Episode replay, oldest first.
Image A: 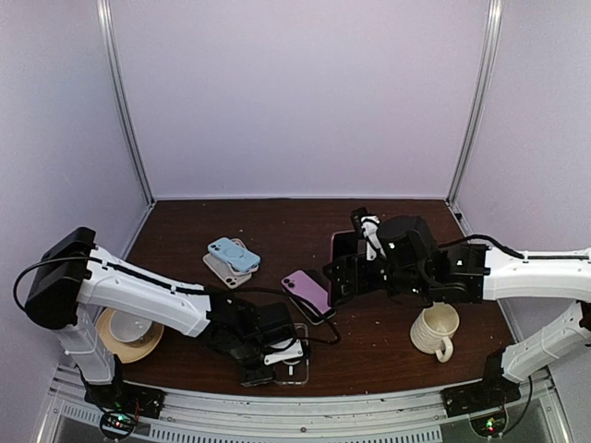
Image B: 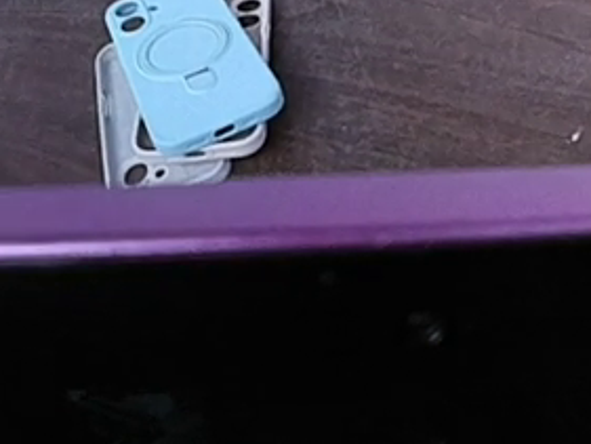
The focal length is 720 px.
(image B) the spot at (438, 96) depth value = 377 mm
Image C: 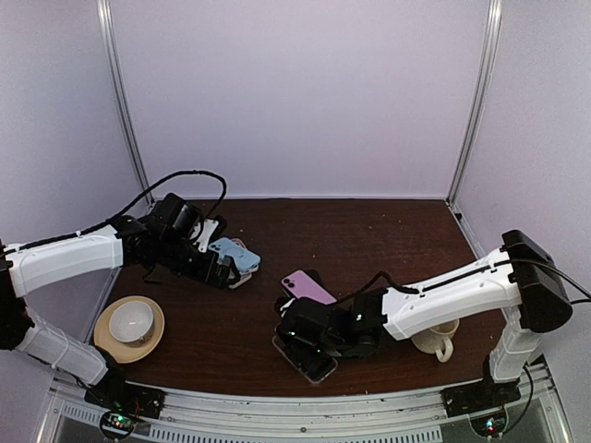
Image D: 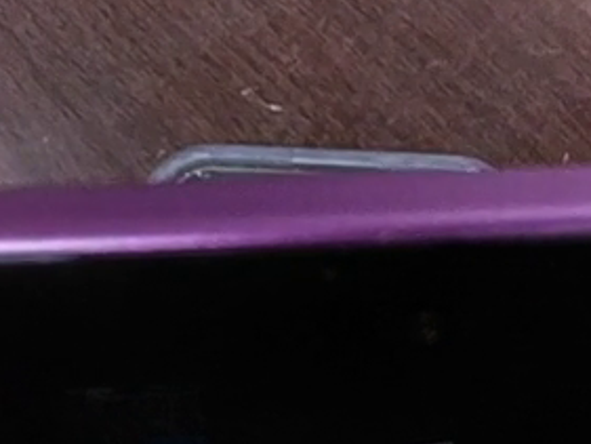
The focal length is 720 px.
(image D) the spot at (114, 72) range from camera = 147 mm
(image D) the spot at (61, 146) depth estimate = 145 mm
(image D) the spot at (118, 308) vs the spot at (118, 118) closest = the spot at (118, 308)
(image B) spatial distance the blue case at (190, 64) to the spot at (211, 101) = 38 mm
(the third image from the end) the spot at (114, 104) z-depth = 459 mm
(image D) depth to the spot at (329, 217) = 40 mm
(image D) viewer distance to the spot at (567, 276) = 43 mm
